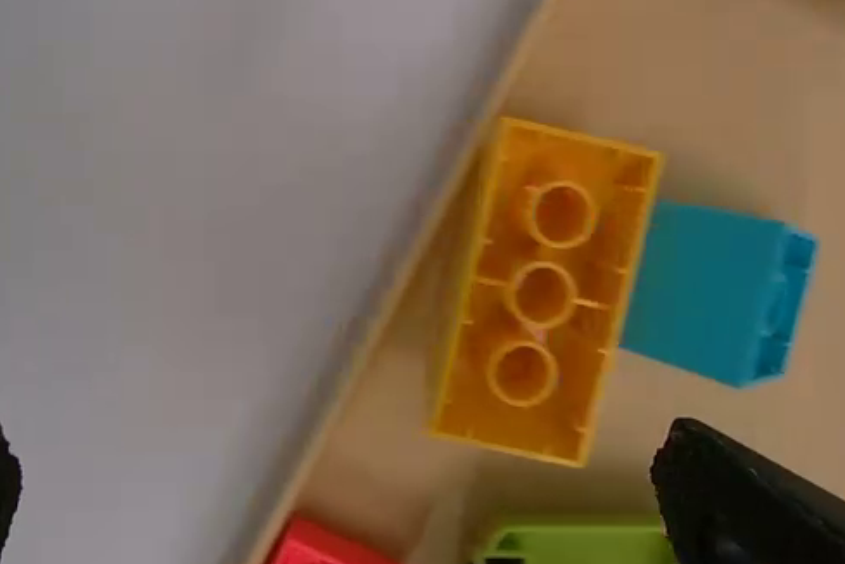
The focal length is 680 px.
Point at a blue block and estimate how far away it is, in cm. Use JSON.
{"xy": [712, 291], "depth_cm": 13.2}
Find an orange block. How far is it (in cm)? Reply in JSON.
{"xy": [541, 294], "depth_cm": 13.8}
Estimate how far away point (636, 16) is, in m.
0.15
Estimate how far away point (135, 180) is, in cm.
15.9
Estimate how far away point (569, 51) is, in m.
0.15
